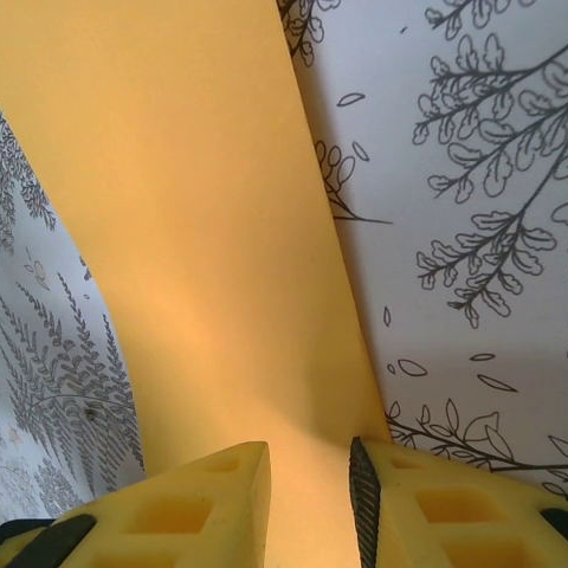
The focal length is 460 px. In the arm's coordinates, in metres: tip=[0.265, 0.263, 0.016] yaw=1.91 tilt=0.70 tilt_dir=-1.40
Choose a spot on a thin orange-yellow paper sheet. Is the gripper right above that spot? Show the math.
Thin orange-yellow paper sheet: at (154, 113)
Going straight down, the gripper lands at: (325, 452)
Gap right in the image ≈ -0.040 m
Gap up in the image ≈ 0.066 m
Image right, in the arm's axes = (cos(yaw), sin(yaw)) = (cos(1.91), sin(1.91)) = (-0.333, 0.943)
Image up, in the arm's axes = (-sin(yaw), cos(yaw)) = (-0.943, -0.333)
Move = gap right × image right + gap up × image up = -0.040 × (-0.333, 0.943) + 0.066 × (-0.943, -0.333) = (-0.049, -0.060) m
Target = tip + move = (0.265, 0.263) + (-0.049, -0.060) = (0.216, 0.203) m
Length of the move = √((-0.049)² + (-0.060)²) = 0.077 m
Lined up (within 0.02 m)? 0.077 ≥ 0.02, so no
